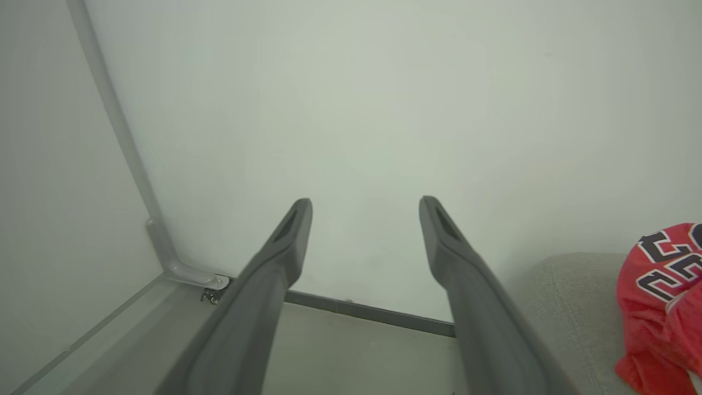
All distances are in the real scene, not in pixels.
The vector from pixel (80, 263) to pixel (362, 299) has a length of 62.7 cm.
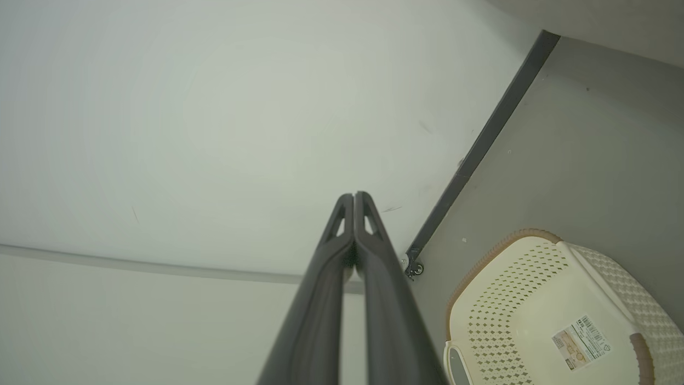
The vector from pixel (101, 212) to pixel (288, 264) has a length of 51.1 cm.
